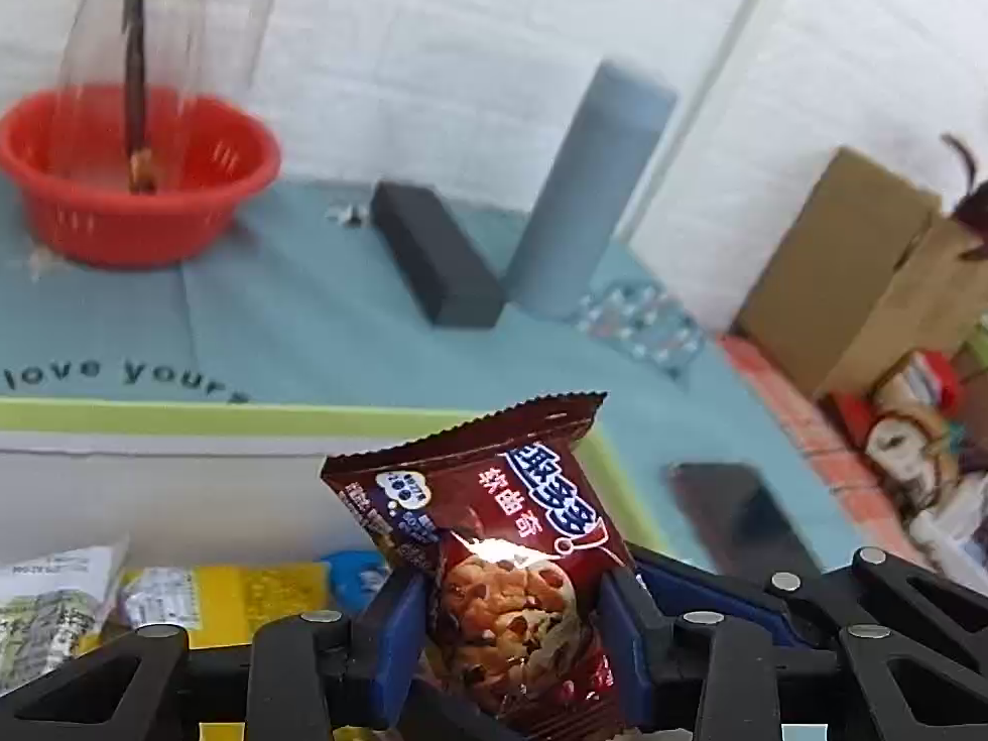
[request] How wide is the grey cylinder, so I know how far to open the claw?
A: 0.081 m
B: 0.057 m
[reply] B
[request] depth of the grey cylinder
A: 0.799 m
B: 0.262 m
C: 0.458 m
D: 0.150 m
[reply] C
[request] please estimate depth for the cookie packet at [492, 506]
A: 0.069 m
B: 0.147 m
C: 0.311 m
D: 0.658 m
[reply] B
